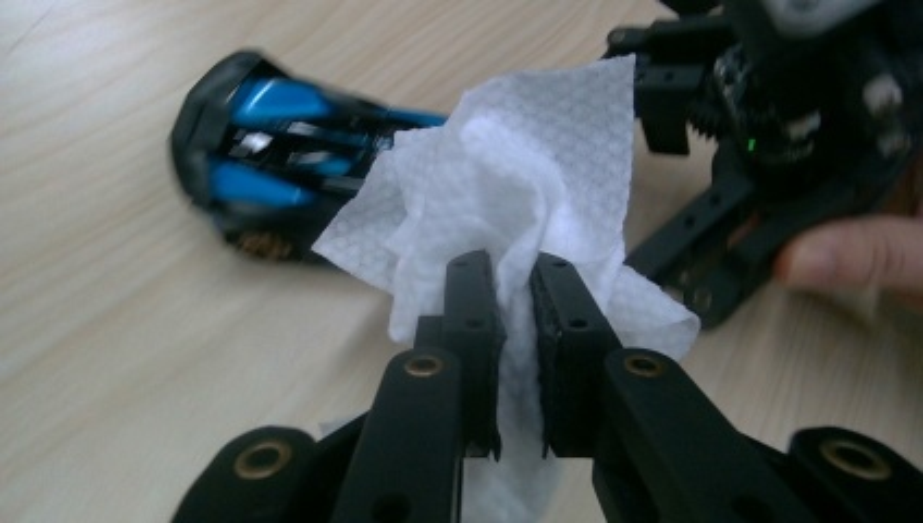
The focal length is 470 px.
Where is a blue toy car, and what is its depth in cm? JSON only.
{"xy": [277, 138], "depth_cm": 15.9}
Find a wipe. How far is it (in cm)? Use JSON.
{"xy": [503, 181], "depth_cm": 10.0}
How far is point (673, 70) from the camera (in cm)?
17.0
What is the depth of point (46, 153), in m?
0.164
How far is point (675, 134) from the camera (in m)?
0.191
